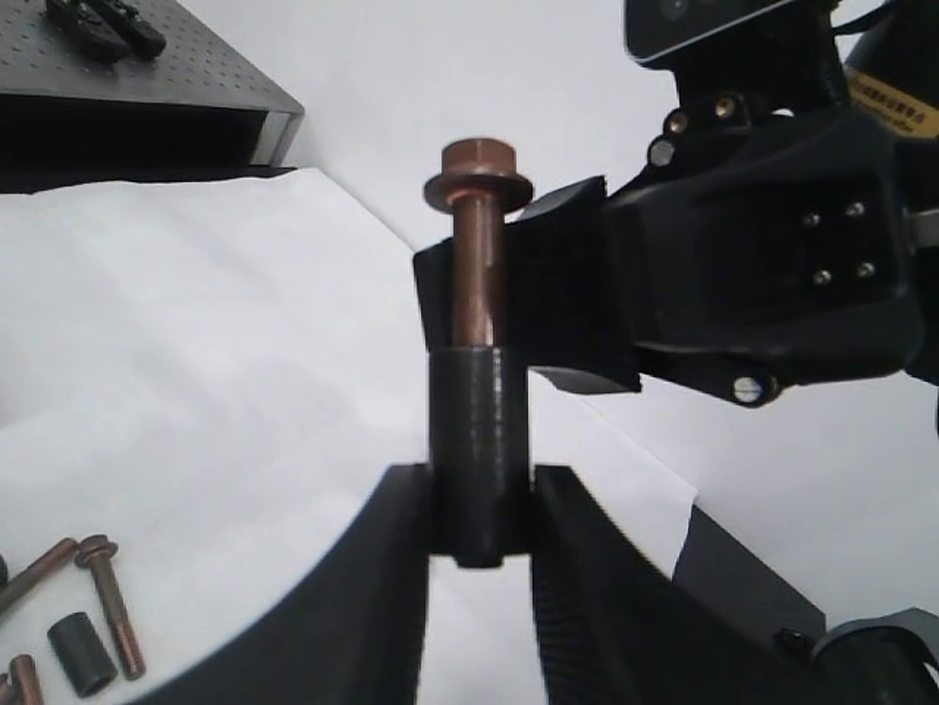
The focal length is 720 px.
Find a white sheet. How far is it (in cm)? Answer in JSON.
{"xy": [213, 344], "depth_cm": 55.9}
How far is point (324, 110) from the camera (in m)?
0.88
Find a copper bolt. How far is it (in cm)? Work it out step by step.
Position in the image: (477, 187)
Endpoints: (469, 140), (504, 329)
Apparent span = sqrt((504 - 469)**2 + (329 - 140)**2) = 192 px
Real span ~ 3.5 cm
Distance from the camera = focal length * real span / apparent span = 720 * 3.5 / 192 = 13.1 cm
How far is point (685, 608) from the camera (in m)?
0.07
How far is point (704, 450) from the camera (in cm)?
77.7
